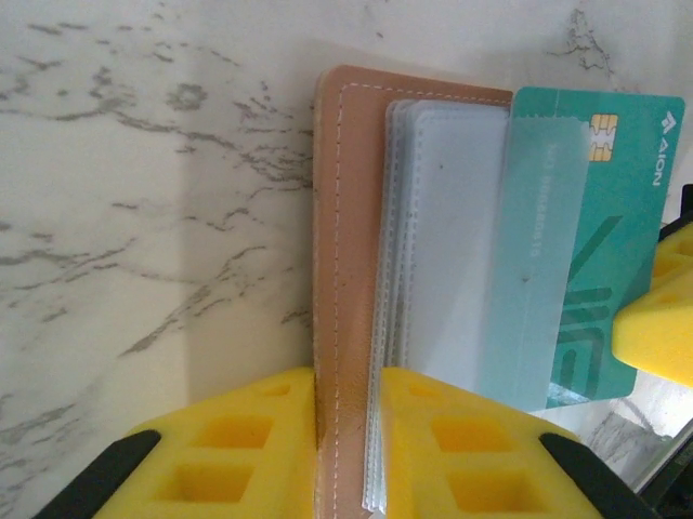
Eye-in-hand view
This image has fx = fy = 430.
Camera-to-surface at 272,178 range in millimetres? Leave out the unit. 75
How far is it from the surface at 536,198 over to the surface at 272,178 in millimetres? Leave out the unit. 60
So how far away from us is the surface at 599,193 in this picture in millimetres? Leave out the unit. 105
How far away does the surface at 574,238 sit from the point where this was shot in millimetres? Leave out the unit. 105
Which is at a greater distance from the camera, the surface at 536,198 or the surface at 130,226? surface at 536,198
